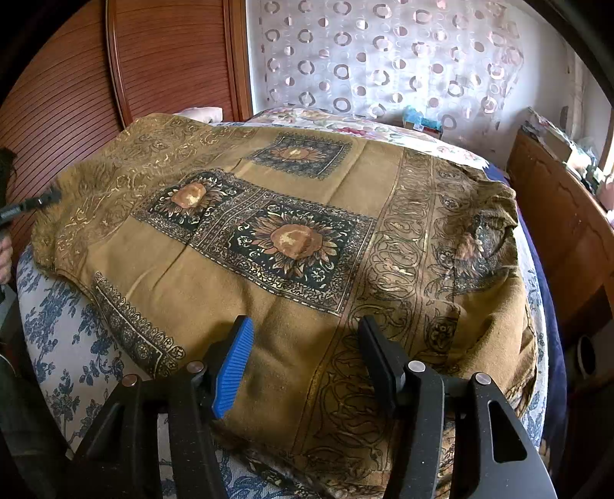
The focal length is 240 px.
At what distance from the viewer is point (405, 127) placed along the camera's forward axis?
57.41 inches

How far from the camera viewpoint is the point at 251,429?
9.2 centimetres

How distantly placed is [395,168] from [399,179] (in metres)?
0.021

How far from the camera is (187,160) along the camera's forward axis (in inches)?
9.95

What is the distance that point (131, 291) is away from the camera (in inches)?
5.42

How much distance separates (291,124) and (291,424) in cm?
125.1

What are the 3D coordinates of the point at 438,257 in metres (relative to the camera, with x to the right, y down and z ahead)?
(0.094, -0.005, 0.155)

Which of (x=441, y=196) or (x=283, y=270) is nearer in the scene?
(x=283, y=270)

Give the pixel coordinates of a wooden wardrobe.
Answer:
(76,77)

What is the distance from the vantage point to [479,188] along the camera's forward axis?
0.204m

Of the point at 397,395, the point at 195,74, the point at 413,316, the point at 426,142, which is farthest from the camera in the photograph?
the point at 426,142

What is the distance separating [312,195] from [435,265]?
113mm

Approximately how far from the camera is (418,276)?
0.142m

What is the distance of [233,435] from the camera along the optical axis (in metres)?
0.091

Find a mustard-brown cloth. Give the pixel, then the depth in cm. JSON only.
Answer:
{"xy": [291, 246], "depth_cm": 16.1}

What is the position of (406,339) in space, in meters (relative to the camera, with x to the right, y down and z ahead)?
(0.053, 0.040, 0.116)

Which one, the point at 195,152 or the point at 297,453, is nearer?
the point at 297,453

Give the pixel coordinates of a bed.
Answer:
(57, 330)

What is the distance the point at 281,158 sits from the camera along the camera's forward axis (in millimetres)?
246

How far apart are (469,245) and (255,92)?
2.402m
